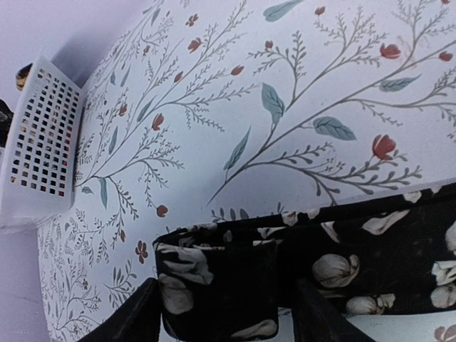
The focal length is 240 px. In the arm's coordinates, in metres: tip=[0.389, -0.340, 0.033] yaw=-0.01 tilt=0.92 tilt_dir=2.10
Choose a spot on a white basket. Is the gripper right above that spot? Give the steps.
White basket: pixel (38, 157)
Going straight down, the gripper lands at: (226, 290)
Gap right in the image ≈ -0.250 m
Gap up in the image ≈ 0.103 m
Image right, in the arm's axes = (cos(yaw), sin(yaw)) = (cos(-0.01), sin(-0.01)) = (1.000, -0.010)
Image up, in the arm's axes = (-sin(yaw), cos(yaw)) = (0.010, 1.000)
Move = gap right · image right + gap up · image up = -0.250 · (1.000, -0.010) + 0.103 · (0.010, 1.000) = (-0.249, 0.105) m
Target = tip + move = (0.389, -0.340) + (-0.249, 0.105) = (0.140, -0.235) m
Distance to move = √((-0.249)² + 0.105²) = 0.270 m
Lined up (within 0.02 m)? 0.270 ≥ 0.02, so no
